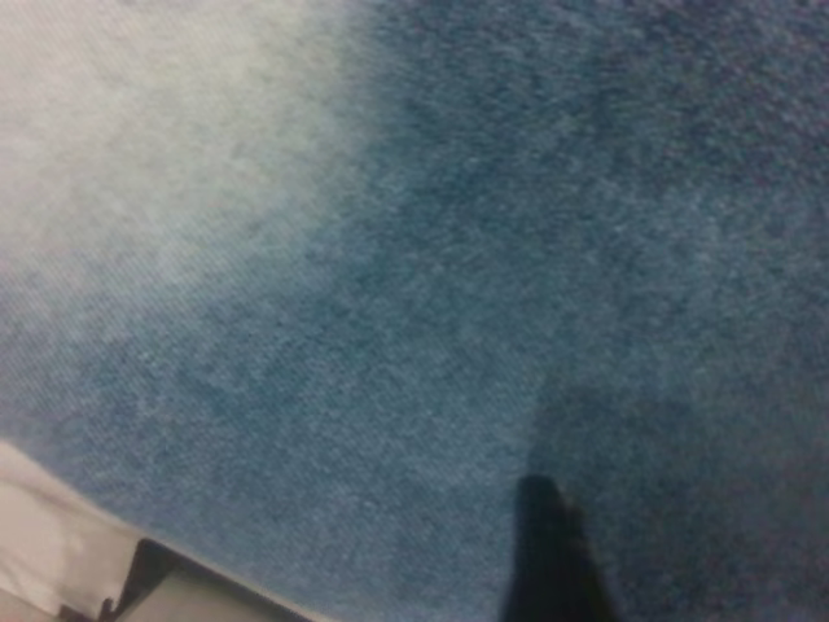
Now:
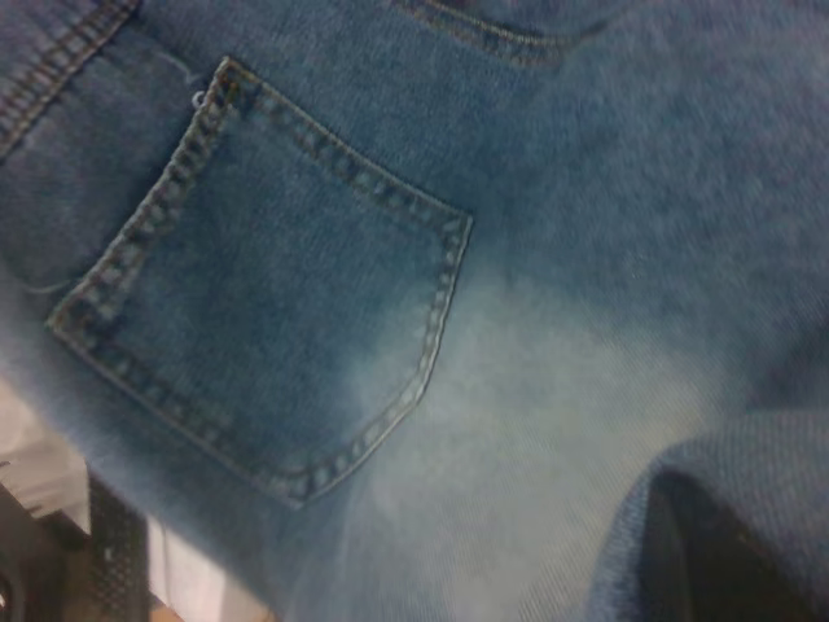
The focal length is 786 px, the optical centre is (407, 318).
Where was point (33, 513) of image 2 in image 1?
out of view
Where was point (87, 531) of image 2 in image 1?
out of view
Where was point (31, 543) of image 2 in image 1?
out of view
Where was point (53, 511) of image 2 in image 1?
out of view
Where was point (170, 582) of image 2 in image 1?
out of view
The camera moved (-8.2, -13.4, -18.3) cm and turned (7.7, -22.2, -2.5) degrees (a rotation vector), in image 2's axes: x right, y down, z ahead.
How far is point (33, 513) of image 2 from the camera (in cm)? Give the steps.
Match in image 1: out of view, so can't triangulate
Depth ~ 116.7 cm
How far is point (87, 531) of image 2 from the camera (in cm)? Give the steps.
Match in image 1: out of view, so can't triangulate
Depth ~ 119.7 cm
